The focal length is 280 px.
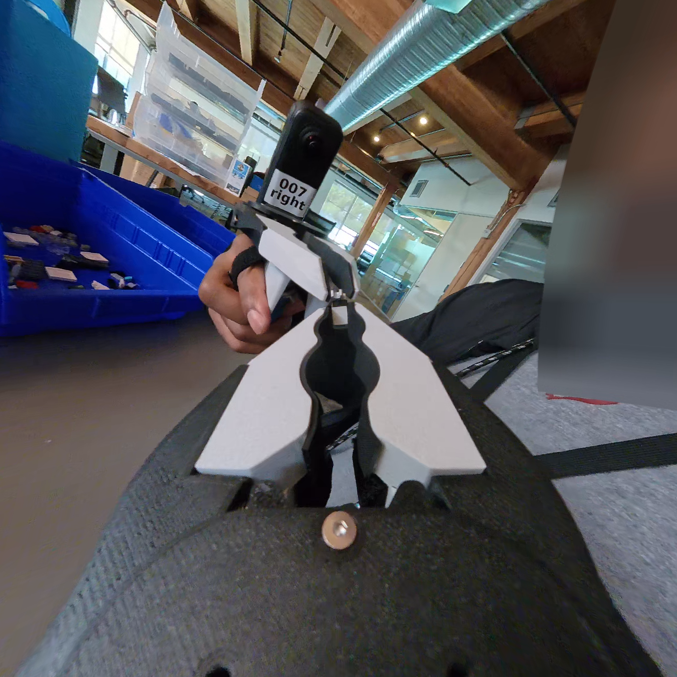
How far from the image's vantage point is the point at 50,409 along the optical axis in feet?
0.699

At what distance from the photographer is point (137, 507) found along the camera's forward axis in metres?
0.057

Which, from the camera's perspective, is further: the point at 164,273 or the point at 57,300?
the point at 164,273

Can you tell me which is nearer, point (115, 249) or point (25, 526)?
point (25, 526)

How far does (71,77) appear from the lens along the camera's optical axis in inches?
18.51

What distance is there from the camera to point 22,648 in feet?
0.399

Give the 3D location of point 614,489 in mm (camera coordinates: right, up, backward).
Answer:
(149, -81, -154)

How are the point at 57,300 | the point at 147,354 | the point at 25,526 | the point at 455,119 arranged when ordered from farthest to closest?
1. the point at 455,119
2. the point at 147,354
3. the point at 57,300
4. the point at 25,526

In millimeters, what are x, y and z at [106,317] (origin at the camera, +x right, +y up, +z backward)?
(-239, 22, -292)

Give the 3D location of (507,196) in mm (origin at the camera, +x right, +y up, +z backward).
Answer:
(2494, 2095, -4181)

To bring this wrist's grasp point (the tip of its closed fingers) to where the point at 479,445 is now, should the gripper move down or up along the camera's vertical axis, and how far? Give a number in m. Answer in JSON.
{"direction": "down", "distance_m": 0.042}

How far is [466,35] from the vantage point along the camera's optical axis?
1836 mm

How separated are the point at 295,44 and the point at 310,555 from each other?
22.845 ft

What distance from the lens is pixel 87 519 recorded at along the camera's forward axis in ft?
0.554

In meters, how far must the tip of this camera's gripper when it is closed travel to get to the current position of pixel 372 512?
0.110

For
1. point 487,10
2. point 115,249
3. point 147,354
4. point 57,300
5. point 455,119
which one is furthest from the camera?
point 455,119

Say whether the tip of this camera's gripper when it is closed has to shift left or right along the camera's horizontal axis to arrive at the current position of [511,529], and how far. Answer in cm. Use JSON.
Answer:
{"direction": "right", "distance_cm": 3.2}

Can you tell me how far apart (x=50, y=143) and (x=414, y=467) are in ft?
2.376

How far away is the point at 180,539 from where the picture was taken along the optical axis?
0.049m

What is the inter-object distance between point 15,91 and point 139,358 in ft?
1.279

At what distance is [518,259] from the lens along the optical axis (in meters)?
3.983

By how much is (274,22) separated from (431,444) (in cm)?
694.0

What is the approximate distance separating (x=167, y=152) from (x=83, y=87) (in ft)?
3.125

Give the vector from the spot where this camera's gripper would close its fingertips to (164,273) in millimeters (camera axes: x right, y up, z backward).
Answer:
(-250, 78, -257)

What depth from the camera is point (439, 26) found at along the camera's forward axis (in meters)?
1.886

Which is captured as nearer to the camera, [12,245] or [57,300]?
[57,300]

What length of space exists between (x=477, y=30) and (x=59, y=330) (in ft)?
8.753
